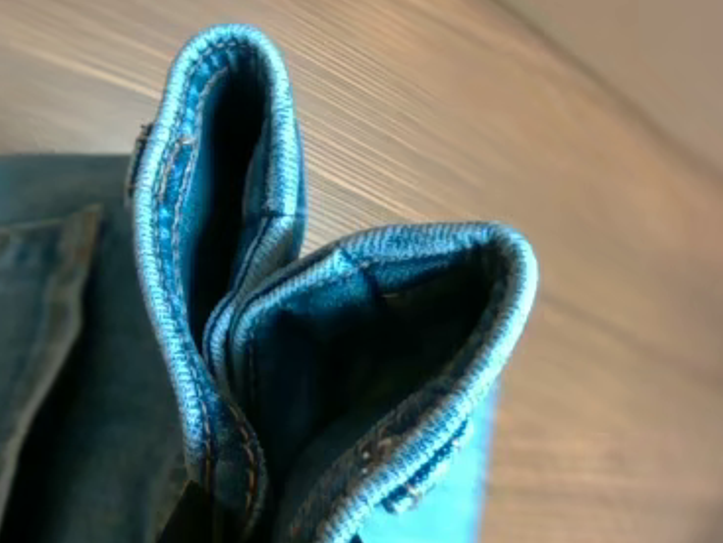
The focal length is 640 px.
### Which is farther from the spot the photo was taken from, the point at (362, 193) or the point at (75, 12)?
It's the point at (362, 193).

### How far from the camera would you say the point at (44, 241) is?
Maybe 27.7 centimetres.

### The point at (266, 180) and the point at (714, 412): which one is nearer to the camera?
The closer one is the point at (266, 180).

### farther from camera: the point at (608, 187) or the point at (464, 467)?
The point at (608, 187) is further.

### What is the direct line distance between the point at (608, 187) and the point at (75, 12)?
Roughly 39.5 centimetres.

